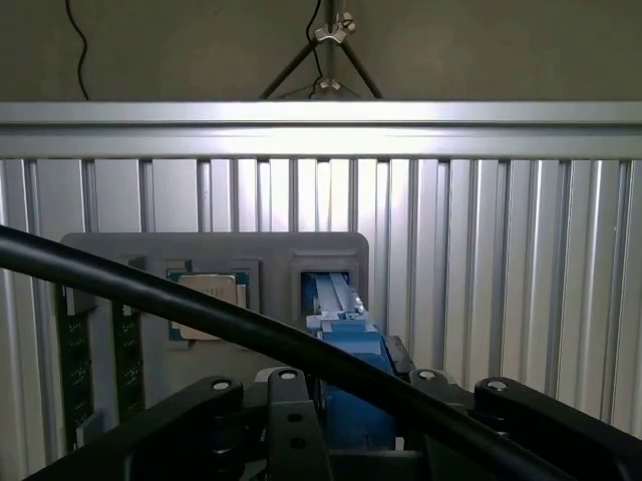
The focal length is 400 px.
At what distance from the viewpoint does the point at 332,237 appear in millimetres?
260

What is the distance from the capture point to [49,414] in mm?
283

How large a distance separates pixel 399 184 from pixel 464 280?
0.258 ft

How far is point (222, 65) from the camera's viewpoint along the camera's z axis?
109.5cm

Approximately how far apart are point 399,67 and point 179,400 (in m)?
1.181

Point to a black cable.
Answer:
[202, 312]

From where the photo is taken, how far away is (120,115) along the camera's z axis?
259 mm

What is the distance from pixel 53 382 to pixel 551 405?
31.5cm

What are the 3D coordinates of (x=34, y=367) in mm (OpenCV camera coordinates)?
(-205, 88, 279)

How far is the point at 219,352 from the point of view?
0.873 feet

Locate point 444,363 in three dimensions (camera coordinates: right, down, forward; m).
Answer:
(0.086, 0.082, 0.272)

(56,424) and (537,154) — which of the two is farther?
(56,424)

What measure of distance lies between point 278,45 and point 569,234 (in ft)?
3.393

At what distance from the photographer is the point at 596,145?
0.261 metres

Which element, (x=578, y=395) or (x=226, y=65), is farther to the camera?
(x=226, y=65)

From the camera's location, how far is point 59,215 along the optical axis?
26.6 cm

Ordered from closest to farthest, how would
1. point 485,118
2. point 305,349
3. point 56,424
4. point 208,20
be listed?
point 305,349
point 485,118
point 56,424
point 208,20

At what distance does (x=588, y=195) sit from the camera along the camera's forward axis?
0.264 meters
